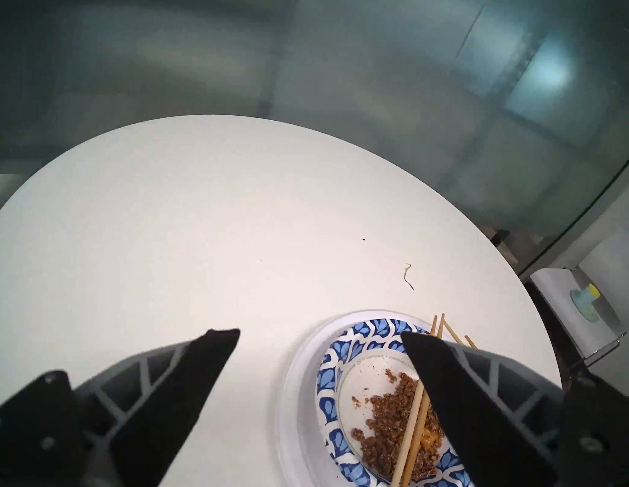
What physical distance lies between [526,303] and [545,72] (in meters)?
0.792

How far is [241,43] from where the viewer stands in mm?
677

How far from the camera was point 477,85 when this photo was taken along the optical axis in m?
0.826

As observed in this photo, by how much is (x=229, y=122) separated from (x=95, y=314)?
0.509 meters

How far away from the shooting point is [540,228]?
1464 millimetres

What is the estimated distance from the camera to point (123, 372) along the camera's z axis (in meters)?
0.071

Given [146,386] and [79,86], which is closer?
[146,386]

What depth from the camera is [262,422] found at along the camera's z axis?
26.1 cm

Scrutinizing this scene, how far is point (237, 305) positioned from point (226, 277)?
0.043 m

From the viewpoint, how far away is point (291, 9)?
25.14 inches

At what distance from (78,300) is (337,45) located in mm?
771

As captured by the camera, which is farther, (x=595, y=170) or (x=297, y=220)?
(x=595, y=170)

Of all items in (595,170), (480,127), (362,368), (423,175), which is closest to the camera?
(362,368)

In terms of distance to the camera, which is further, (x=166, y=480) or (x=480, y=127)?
(x=480, y=127)

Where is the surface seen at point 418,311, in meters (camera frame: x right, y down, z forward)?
(0.154, 0.100, 0.425)

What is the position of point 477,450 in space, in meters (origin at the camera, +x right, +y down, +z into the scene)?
(0.040, 0.051, 0.063)

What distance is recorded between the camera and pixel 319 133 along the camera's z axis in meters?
0.753

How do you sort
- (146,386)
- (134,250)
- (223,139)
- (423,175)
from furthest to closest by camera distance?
1. (423,175)
2. (223,139)
3. (134,250)
4. (146,386)

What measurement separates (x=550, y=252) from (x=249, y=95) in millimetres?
1859

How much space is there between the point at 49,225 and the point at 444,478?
522mm

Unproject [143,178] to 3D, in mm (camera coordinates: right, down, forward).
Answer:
(-265, -103, 444)

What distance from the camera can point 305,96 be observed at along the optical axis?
808 millimetres

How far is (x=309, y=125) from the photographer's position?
0.873 meters
